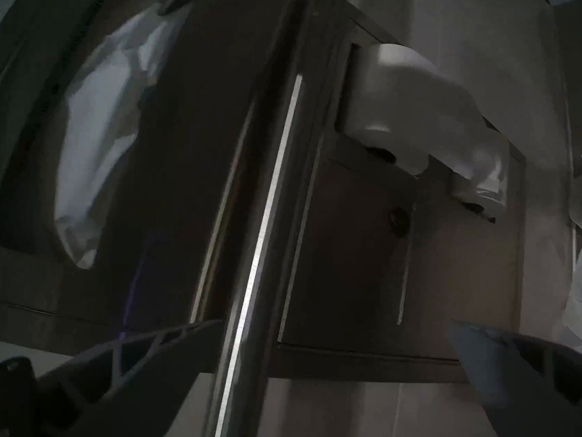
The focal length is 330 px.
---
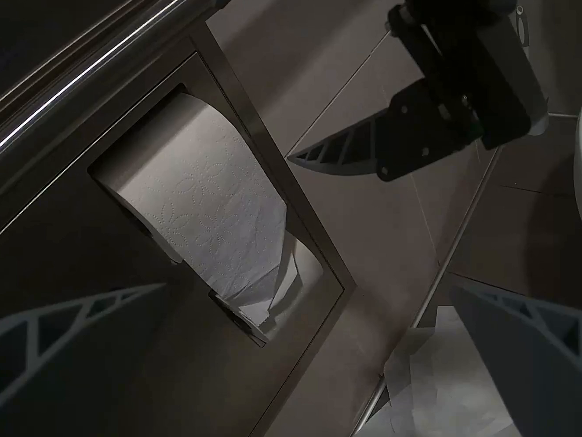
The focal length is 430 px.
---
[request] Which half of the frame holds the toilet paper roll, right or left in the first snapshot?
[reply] Right.
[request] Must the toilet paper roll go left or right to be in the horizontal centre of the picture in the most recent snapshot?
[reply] Right.
